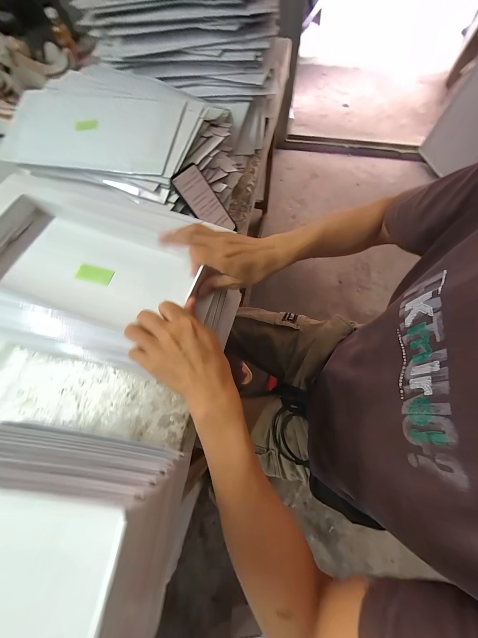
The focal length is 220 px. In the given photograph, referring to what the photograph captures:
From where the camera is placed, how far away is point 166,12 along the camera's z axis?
51.0 centimetres

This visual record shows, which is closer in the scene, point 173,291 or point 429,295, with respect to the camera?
point 429,295

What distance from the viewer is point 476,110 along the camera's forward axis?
3.292ft

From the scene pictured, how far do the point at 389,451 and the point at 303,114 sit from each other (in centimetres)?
228.2

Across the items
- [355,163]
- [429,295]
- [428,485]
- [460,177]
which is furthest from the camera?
[355,163]

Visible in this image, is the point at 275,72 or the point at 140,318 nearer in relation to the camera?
the point at 140,318

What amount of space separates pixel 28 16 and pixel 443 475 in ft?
5.49

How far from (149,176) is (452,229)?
501 mm

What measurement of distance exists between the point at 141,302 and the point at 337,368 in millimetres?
343

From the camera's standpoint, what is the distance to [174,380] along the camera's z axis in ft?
0.78

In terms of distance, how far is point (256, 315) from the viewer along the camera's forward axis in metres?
0.58

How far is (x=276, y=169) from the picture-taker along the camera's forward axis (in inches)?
58.27

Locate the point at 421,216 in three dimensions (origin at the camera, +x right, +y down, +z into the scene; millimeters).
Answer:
(237, -133, 284)

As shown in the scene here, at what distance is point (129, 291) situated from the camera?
0.32 metres

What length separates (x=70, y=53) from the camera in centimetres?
84.9

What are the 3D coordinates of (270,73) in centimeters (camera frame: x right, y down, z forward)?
(8.2, -63.8, 57.0)

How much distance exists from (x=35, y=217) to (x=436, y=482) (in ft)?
1.91

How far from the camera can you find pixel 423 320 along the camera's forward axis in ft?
0.72

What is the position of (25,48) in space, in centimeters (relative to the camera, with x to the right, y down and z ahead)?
(-79.4, -100.6, 81.6)

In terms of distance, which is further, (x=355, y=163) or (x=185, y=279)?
(x=355, y=163)

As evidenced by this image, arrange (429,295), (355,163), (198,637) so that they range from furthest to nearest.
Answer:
1. (355,163)
2. (198,637)
3. (429,295)

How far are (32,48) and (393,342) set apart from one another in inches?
64.14

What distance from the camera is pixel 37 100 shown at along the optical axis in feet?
1.72
